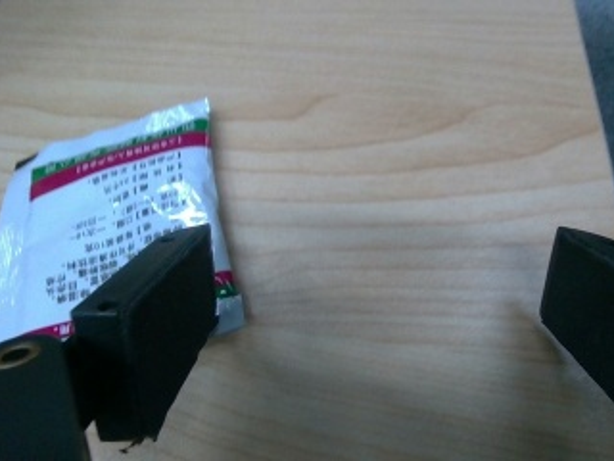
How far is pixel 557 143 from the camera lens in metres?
0.127

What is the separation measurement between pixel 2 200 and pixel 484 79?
16.8cm

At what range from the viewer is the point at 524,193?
120 mm

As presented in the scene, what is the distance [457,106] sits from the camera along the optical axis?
5.50 inches

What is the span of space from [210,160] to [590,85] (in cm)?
13.2

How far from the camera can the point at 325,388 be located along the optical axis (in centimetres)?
9.9

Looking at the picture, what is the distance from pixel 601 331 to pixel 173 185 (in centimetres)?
10.9

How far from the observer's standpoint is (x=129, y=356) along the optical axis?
6.4 cm

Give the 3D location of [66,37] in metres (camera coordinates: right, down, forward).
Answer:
(-0.103, -0.083, 0.185)

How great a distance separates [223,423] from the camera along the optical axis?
0.323 ft

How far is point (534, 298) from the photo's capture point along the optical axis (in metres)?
0.104

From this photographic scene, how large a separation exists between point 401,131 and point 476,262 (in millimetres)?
51

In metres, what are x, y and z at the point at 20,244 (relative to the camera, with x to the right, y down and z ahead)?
(-0.084, 0.004, 0.128)

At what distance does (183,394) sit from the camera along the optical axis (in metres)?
0.103

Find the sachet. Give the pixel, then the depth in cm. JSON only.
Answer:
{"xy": [112, 231], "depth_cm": 12.0}

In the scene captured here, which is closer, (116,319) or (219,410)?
(116,319)

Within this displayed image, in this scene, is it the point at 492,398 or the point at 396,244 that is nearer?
the point at 492,398

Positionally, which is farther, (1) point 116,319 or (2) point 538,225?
(2) point 538,225
